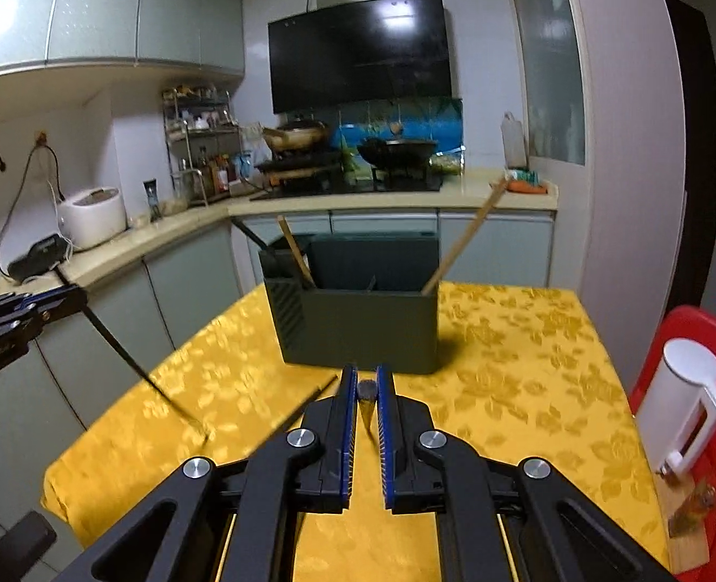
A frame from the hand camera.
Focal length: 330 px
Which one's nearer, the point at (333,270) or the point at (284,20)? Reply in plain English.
When the point at (333,270) and the point at (284,20) are compared by distance to the camera, the closer is the point at (333,270).
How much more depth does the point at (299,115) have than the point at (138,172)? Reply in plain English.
From the viewpoint, the point at (299,115) is farther than the point at (138,172) by approximately 36.2 centimetres.
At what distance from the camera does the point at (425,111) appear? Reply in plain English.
The point at (425,111) lies at roughly 136.0 centimetres from the camera.
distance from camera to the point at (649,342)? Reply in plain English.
From the viewpoint of this photo, the point at (649,342) is 69.8 centimetres away.
